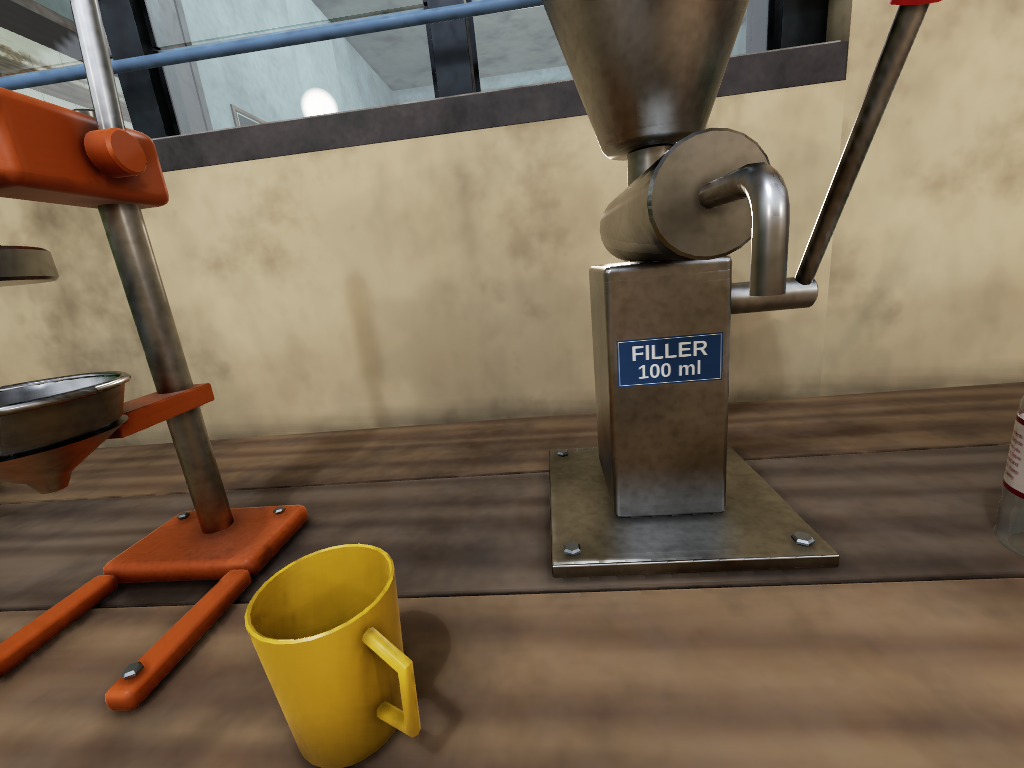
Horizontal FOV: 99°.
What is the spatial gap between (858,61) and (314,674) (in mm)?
908

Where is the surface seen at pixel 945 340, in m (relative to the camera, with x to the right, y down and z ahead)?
(0.684, -0.069, 0.695)

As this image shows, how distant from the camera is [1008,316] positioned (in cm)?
67.9

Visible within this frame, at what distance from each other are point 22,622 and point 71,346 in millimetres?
642

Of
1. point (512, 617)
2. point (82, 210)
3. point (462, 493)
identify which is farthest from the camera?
point (82, 210)

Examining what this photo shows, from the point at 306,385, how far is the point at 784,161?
849 millimetres

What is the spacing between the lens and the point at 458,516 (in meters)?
0.464

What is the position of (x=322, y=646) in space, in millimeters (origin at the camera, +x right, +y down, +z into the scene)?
(-90, 124, 208)

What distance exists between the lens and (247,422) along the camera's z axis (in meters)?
0.821

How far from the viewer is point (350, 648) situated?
216 mm

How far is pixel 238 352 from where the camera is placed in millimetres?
785

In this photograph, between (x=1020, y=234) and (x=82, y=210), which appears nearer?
(x=1020, y=234)

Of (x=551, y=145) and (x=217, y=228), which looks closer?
(x=551, y=145)

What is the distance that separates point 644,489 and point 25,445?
436 millimetres

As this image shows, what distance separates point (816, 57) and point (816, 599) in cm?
70.4

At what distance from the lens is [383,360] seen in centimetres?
77.0

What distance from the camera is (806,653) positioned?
0.272 meters

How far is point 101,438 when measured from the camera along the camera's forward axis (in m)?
0.303

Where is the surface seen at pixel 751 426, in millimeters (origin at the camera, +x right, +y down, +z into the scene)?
(333, 59, 613)

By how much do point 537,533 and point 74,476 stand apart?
75.9cm

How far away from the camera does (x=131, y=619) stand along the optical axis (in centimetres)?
36.3

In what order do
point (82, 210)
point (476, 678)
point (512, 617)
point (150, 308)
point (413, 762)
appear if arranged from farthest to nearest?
1. point (82, 210)
2. point (150, 308)
3. point (512, 617)
4. point (476, 678)
5. point (413, 762)

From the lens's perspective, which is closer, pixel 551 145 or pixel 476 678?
pixel 476 678
